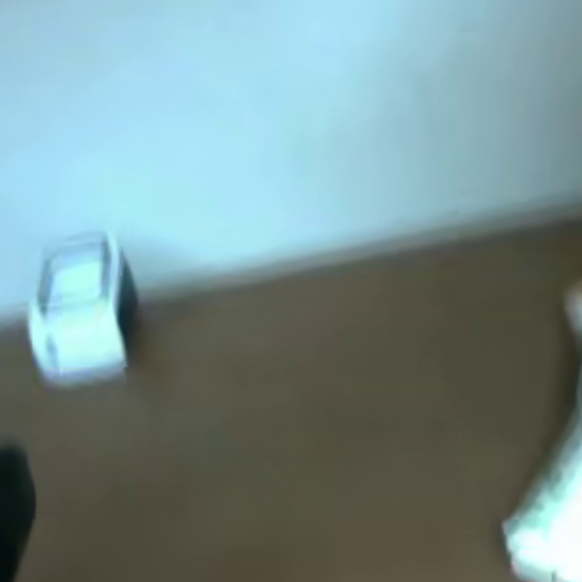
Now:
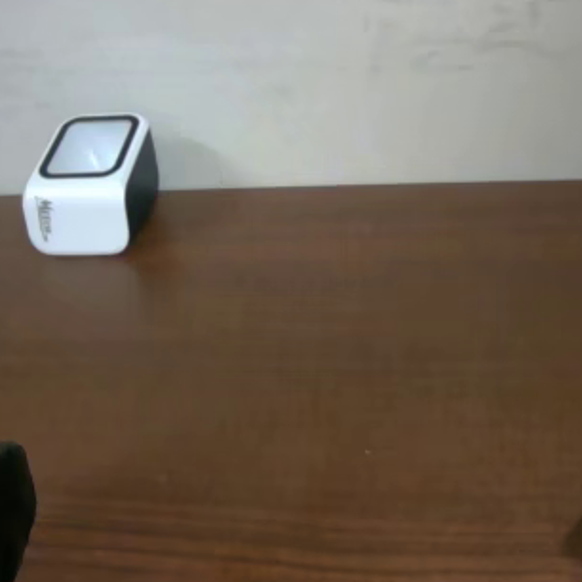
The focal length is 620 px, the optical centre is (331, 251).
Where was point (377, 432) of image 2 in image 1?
[352, 483]
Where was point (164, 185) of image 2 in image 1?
[139, 289]
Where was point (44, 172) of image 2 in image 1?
[41, 308]
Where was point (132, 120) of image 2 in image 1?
[104, 246]
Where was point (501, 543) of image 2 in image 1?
[447, 551]
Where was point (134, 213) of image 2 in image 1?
[123, 327]
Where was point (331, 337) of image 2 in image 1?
[305, 408]
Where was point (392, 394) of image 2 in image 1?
[358, 449]
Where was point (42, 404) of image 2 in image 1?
[94, 511]
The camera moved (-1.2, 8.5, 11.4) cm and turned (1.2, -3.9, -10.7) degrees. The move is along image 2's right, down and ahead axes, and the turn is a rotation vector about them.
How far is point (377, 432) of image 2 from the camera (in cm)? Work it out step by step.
Match in image 1: (352, 483)
Lens distortion: small
Without the rotation = (352, 483) rotated by (-1.2, 3.9, 10.7) degrees = (349, 502)
Disparity in y = 502 - 432 = 70 px
Pixels from centre = 502 - 251 = 251 px
Depth = (focal length * move down - pixels from centre * move ahead) / disparity = (620 * 8.5 - 251 * 11.4) / 70 = (5270 - 2861.4) / 70 = 2408.6 / 70 = 34.4 cm
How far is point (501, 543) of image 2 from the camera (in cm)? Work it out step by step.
Match in image 1: (447, 551)
Lens distortion: small
Without the rotation = (447, 551) rotated by (-1.2, 3.9, 10.7) degrees = (432, 592)
Disparity in x = 432 - 501 = -69 px
Pixels from centre = 432 - 331 = 101 px
Depth = (focal length * move right - pixels from centre * move ahead) / disparity = (620 * (-1.2) - 101 * 11.4) / (-69) = (-744 - 1151.4) / (-69) = -1895.4 / (-69) = 27.5 cm
